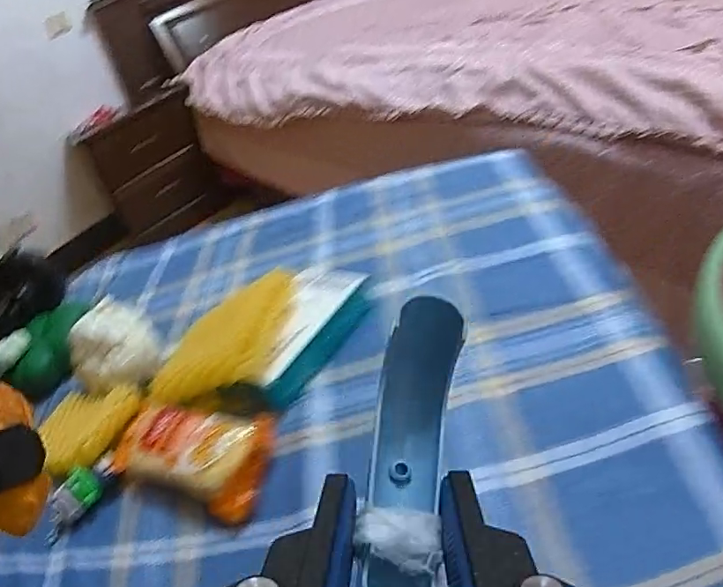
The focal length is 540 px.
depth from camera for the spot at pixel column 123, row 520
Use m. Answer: Roughly 0.237 m.
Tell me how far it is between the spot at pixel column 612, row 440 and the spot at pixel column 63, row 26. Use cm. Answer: I'd say 228.1 cm.
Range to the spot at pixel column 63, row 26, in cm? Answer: Estimated at 171.1 cm.
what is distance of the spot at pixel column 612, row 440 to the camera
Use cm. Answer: Estimated at 19.8 cm.
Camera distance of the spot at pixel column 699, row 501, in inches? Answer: Looks like 6.4 in.
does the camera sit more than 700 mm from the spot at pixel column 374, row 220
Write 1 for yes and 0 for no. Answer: 0
